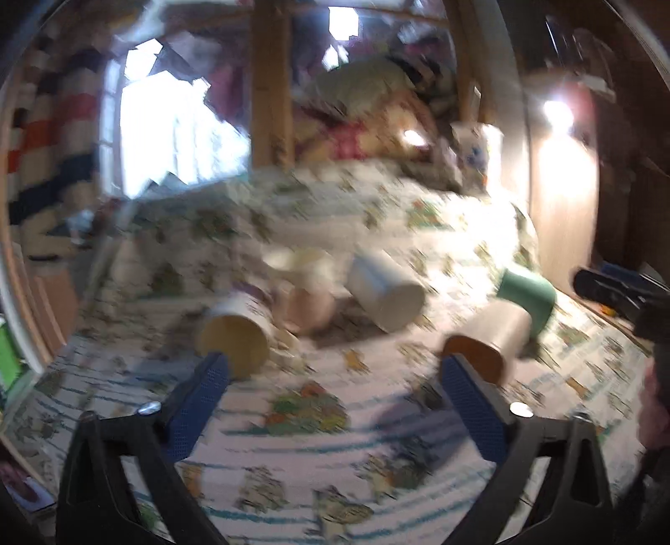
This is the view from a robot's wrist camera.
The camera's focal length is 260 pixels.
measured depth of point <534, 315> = 24.3cm
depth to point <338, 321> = 34.7cm
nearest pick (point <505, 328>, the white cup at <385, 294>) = Point <505, 328>
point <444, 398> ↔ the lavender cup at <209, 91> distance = Not visible
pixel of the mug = <234, 340>
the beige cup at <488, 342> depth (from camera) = 17.5cm
